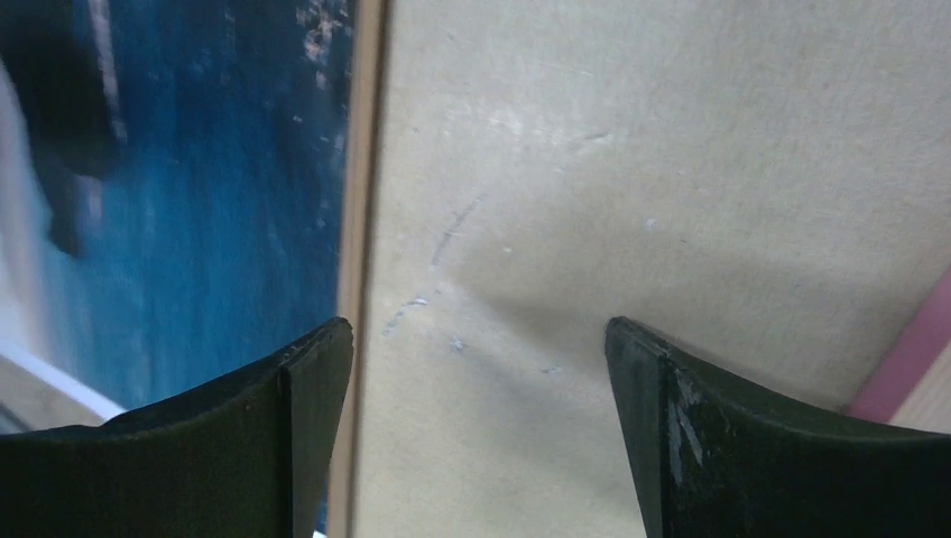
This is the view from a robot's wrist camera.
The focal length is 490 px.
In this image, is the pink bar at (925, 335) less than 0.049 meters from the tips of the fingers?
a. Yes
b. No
b.
